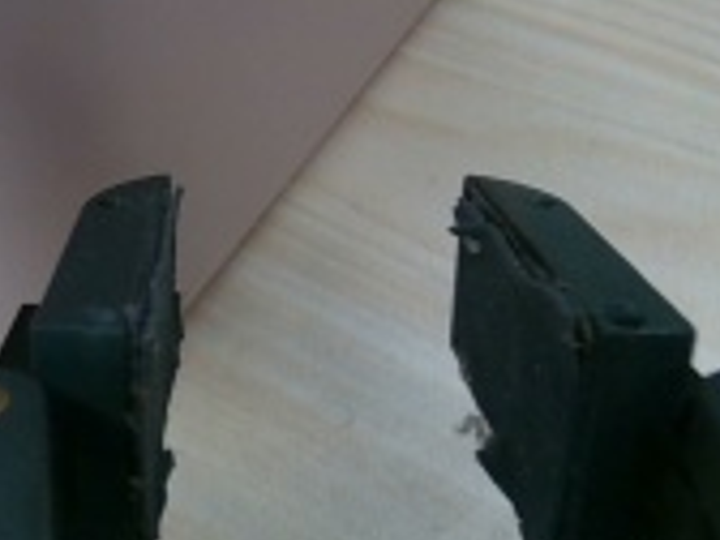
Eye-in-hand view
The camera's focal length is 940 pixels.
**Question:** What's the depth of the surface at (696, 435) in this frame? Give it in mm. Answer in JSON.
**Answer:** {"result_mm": 75}

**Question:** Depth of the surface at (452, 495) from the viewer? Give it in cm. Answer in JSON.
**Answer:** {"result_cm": 14.9}

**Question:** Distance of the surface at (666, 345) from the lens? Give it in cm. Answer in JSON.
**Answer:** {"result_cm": 7.6}

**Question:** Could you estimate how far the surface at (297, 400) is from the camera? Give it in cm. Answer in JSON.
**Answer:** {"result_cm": 15.5}

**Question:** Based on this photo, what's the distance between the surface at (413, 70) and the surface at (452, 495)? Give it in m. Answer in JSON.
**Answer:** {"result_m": 0.090}

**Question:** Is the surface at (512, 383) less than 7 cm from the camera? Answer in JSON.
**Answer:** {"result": false}

